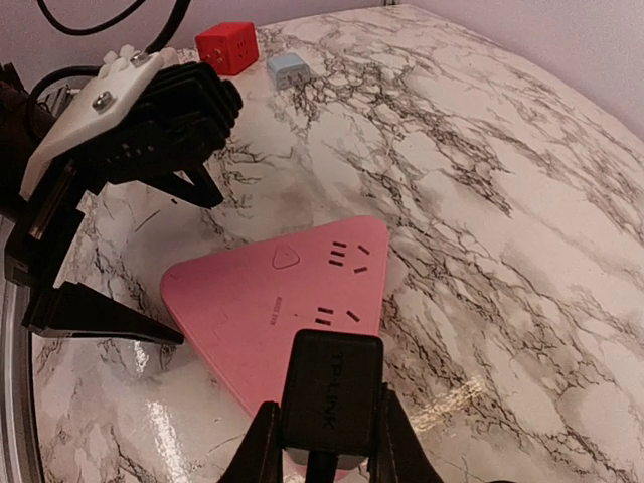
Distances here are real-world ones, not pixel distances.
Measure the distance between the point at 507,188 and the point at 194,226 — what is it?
10.20 inches

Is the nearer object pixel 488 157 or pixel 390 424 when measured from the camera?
pixel 390 424

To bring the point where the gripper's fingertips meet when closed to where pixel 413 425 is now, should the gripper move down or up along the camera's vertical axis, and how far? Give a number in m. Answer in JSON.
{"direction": "down", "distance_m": 0.047}

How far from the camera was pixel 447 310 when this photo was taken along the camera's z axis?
7.95 inches

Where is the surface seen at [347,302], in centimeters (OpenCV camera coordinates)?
(1.7, 3.2, 17.4)

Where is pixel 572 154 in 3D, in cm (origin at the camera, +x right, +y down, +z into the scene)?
(27.3, -9.0, 29.1)

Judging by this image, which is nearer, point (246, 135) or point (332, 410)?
point (332, 410)

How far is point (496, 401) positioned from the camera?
0.536 ft

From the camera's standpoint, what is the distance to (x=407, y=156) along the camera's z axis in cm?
29.3

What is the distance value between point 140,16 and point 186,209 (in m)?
0.502

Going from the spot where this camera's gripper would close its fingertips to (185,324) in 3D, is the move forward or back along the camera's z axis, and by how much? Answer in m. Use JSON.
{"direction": "forward", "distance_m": 0.066}

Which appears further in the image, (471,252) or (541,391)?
(471,252)

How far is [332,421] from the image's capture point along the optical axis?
80 millimetres

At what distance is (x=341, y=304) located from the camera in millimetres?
174

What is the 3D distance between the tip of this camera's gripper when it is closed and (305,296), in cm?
8.6

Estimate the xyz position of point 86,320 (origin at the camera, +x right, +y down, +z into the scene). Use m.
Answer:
(-0.093, 0.033, 0.118)

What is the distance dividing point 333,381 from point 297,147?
0.254 meters

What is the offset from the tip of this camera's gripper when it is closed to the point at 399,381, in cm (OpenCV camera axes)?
(4.6, 2.7, 8.4)

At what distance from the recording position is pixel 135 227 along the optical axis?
0.262 m

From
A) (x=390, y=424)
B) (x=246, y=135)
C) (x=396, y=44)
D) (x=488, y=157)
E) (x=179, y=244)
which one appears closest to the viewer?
(x=390, y=424)

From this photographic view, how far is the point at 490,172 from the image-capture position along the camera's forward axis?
276 mm

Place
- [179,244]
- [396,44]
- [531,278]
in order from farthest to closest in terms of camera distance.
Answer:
1. [396,44]
2. [179,244]
3. [531,278]

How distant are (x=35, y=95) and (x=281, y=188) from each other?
19.3 cm

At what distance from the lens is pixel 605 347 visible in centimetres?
17.0

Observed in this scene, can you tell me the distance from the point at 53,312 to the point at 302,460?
105 mm

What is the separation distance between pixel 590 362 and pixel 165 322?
11.03 inches

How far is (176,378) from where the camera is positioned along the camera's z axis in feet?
0.607
